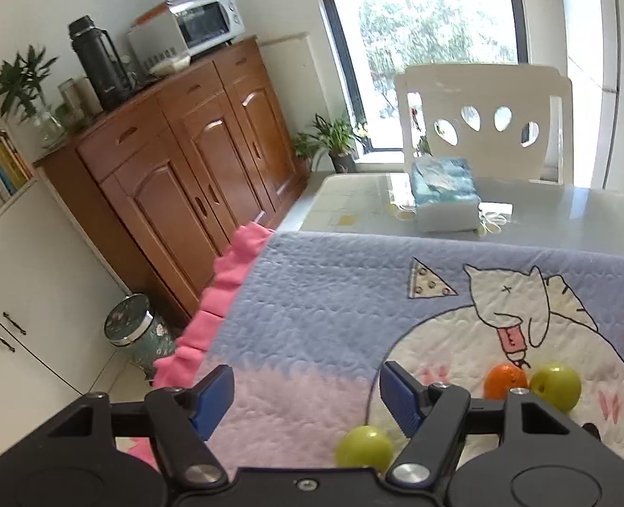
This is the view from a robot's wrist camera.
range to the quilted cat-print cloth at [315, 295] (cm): 41.4
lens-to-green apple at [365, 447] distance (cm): 24.1
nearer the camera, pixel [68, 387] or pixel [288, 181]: pixel [68, 387]
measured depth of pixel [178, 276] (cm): 132.4
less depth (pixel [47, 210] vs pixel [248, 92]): pixel [47, 210]
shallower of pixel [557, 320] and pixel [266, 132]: pixel [557, 320]
